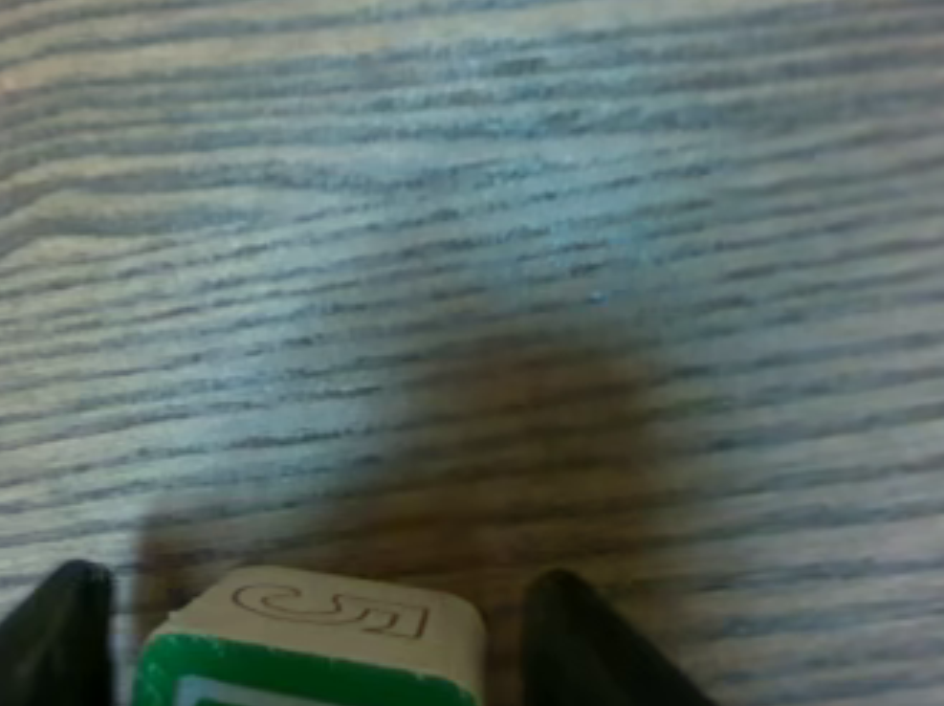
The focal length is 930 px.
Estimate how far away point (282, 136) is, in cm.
11.5
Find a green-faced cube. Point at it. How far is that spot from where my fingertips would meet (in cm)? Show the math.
Where the fingertips would meet: at (345, 616), depth ≈ 9.5 cm
Green-faced cube: at (308, 690), depth ≈ 7.5 cm
Ahead = object depth − fingertip depth = 7.5 − 9.5 = -2.0 cm
Right of the fingertips ≈ -0.3 cm
Down from the fingertips ≈ -0.1 cm
Total distance = √(ahead² + right² + down²) = √((-2.0)² + (-0.3)² + (-0.1)²) = 2.0 cm
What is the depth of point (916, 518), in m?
0.100
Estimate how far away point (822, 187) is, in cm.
10.5
